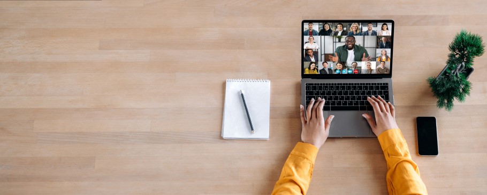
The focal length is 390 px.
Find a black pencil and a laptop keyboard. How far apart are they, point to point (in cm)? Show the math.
Black pencil: pixel (247, 111), depth ≈ 132.2 cm
Laptop keyboard: pixel (347, 94), depth ≈ 131.0 cm
Offset across the image ≈ 33.6 cm
Depth offset = 132.2 - 131.0 = 1.2 cm
Total distance = √(offset across the image² + depth offset²) = √(33.6² + 1.2²) = 33.6 cm
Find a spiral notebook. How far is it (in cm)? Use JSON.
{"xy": [253, 106], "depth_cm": 134.1}
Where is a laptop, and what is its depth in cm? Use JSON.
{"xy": [347, 69], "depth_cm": 131.0}
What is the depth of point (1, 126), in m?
1.368
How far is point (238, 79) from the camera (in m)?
1.369
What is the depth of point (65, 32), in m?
1.444
